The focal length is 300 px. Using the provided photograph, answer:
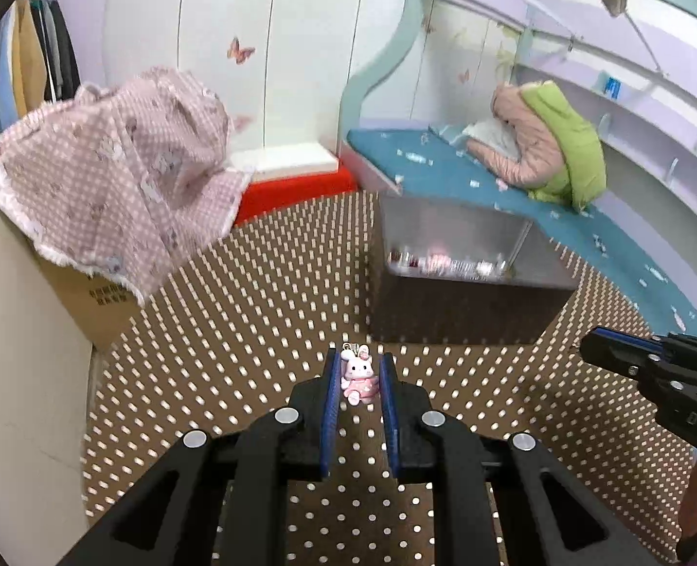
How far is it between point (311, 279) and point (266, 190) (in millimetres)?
972

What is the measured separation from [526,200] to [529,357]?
1.133m

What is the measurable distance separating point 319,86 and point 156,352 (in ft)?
4.589

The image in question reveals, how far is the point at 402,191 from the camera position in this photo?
99.8 centimetres

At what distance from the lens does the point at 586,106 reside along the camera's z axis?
1.008m

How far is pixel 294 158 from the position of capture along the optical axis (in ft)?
3.931

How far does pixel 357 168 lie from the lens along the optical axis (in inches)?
50.81

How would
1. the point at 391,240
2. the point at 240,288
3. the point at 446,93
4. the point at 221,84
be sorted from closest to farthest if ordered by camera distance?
the point at 240,288 < the point at 391,240 < the point at 221,84 < the point at 446,93

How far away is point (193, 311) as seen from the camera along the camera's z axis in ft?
0.685

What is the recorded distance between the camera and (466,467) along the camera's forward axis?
0.183 ft

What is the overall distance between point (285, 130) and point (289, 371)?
1.386m

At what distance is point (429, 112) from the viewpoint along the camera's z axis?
4.789ft

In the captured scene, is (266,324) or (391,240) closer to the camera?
(266,324)

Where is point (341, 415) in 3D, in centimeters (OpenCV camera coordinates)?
(-0.5, 7.8, 16.5)

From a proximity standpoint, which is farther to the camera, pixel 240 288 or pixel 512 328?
pixel 240 288

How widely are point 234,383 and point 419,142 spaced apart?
149.1cm

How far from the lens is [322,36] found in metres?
0.998

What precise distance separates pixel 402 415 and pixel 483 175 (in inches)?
53.47

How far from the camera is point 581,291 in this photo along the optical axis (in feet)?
0.868

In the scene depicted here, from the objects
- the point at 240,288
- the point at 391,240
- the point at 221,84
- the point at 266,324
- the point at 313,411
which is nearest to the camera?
the point at 313,411

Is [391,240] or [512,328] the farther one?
[391,240]

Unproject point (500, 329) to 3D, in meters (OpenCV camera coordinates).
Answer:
(0.110, 0.034, 0.194)

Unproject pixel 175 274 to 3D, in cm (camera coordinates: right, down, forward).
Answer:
(-15.4, -0.8, 23.5)
